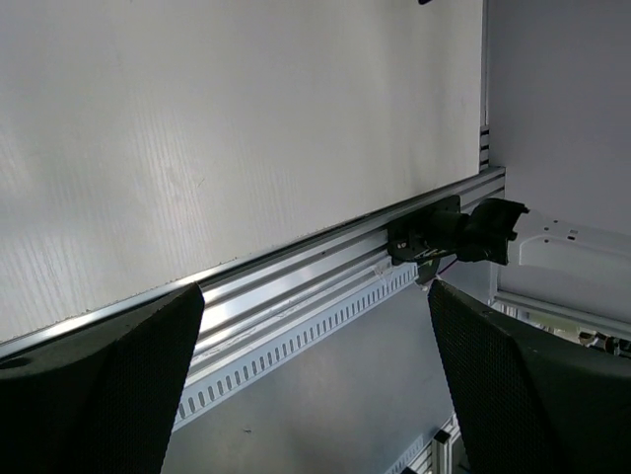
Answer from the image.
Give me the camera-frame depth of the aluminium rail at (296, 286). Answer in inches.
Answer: 18.4 inches.
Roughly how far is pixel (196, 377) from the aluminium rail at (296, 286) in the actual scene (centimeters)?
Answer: 14.9 centimeters.
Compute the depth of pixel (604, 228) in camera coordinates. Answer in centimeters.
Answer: 72.5 centimeters.
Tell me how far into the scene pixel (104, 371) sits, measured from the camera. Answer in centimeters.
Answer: 8.2 centimeters.
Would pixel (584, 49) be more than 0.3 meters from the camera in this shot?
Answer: Yep.
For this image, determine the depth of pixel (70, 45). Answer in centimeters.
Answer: 27.6 centimeters.
